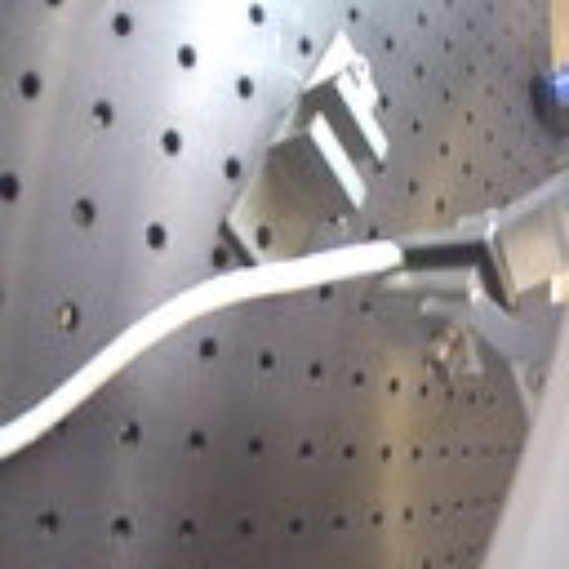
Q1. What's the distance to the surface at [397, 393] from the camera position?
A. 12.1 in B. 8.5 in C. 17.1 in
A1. B.

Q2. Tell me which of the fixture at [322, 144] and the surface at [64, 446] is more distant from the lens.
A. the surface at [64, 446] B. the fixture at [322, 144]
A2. B.

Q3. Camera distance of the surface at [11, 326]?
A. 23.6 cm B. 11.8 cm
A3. B.

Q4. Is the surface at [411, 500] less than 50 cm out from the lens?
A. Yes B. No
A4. A.

